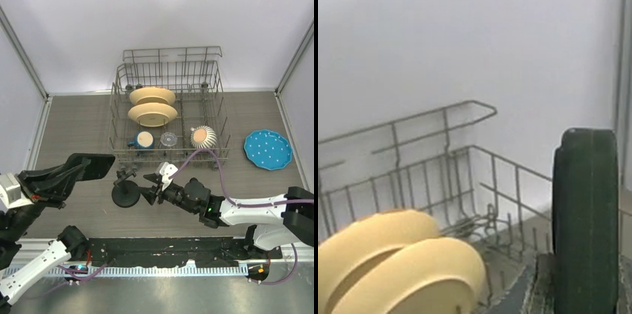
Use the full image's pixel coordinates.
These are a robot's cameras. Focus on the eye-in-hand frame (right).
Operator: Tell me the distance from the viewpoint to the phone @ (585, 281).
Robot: Around 105mm
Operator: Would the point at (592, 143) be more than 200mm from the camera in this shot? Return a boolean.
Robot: False
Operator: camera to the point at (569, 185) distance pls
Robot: Around 115mm
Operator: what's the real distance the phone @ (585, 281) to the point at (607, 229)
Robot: Around 11mm
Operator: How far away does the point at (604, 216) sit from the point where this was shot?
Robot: Around 111mm
